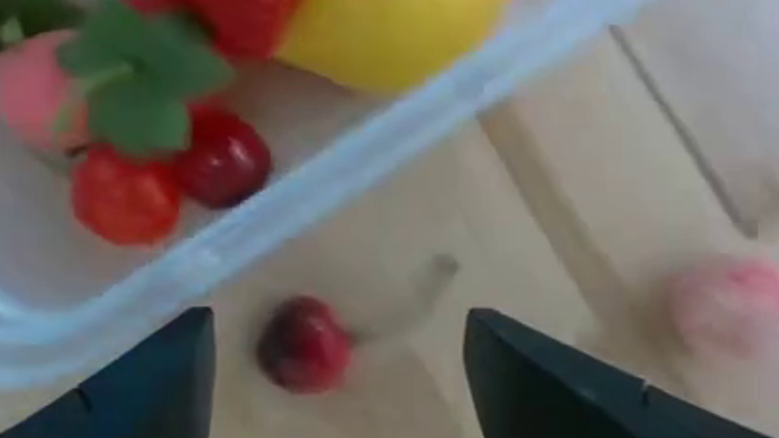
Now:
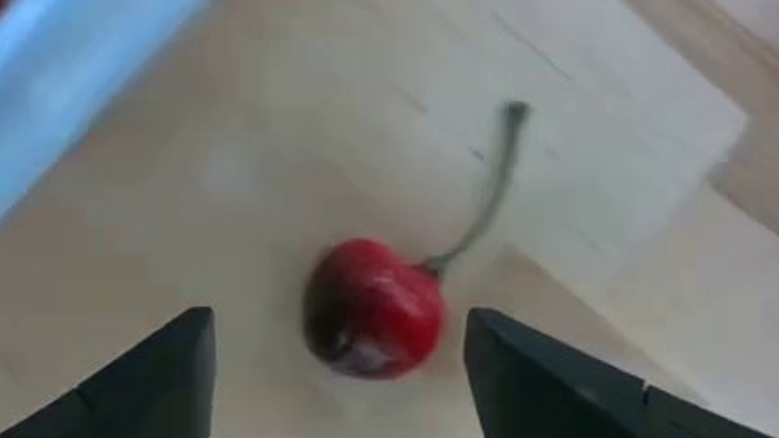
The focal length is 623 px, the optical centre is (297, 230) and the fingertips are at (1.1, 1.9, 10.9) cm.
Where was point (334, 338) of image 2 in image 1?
[273, 359]
